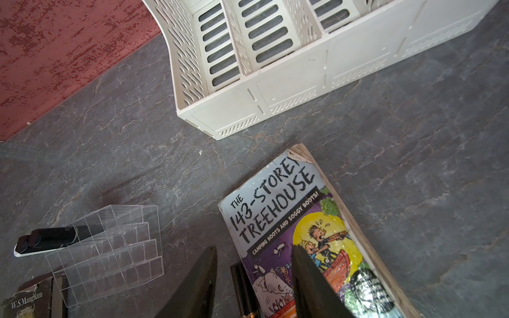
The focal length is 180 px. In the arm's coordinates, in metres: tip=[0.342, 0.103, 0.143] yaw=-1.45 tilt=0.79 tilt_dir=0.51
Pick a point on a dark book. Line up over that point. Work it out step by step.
Dark book: pixel (43, 296)
Where the gripper would land: (286, 232)
Offset right in the picture ~ -0.413 m
Offset up in the picture ~ -0.117 m
Picture right, in the arm's axes = (cos(yaw), sin(yaw)) = (cos(-1.45), sin(-1.45)) = (0.121, -0.993)
Picture up, in the arm's axes = (-sin(yaw), cos(yaw)) = (0.993, 0.121)
Move = offset right * picture right + offset up * picture up = -0.413 * (0.121, -0.993) + (-0.117) * (0.993, 0.121) = (-0.166, 0.396) m
Goal = tip + move = (0.342, 0.103) + (-0.166, 0.396) = (0.176, 0.499) m
Distance to move = sqrt((-0.166)**2 + 0.396**2) = 0.429 m
Lined up to begin with (within 0.02 m)? 0.429 >= 0.02, so no
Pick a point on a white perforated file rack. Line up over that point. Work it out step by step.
White perforated file rack: pixel (258, 55)
Where the gripper would land: (286, 232)
Offset right in the picture ~ -0.037 m
Offset up in the picture ~ 0.235 m
Picture right, in the arm's axes = (cos(yaw), sin(yaw)) = (cos(-1.45), sin(-1.45)) = (0.121, -0.993)
Picture up, in the arm's axes = (-sin(yaw), cos(yaw)) = (0.993, 0.121)
Move = offset right * picture right + offset up * picture up = -0.037 * (0.121, -0.993) + 0.235 * (0.993, 0.121) = (0.229, 0.065) m
Goal = tip + move = (0.342, 0.103) + (0.229, 0.065) = (0.571, 0.168) m
Distance to move = sqrt(0.229**2 + 0.065**2) = 0.238 m
Lined up to begin with (within 0.02 m)? 0.238 >= 0.02, so no
